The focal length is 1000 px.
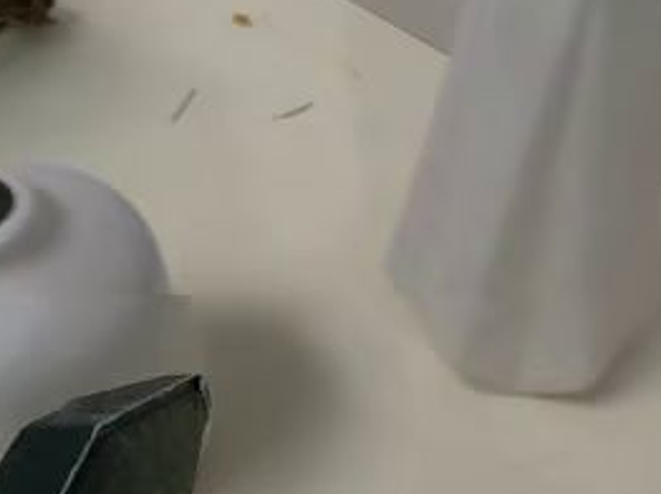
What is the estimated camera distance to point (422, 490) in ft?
0.923

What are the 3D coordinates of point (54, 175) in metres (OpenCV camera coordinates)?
(-0.060, -0.015, 0.227)

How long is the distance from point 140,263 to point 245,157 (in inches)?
5.48

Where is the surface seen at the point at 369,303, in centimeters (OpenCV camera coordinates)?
(1.3, 1.9, 32.4)

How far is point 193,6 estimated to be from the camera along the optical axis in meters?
0.421

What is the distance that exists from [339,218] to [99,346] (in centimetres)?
13.8

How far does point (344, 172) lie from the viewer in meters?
0.362

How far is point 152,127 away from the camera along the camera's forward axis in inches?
14.74

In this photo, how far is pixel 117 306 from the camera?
0.226 metres

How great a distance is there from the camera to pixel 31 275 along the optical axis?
8.49 inches

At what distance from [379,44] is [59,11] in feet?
0.421

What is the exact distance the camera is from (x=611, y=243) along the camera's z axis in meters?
0.264

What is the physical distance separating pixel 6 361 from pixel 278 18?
0.237 meters

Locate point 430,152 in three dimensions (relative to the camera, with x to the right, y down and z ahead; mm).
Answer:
(28, -26, 276)

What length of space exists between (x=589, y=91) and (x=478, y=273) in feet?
0.213

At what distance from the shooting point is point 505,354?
29.1 cm

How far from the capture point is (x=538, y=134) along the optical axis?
238 millimetres
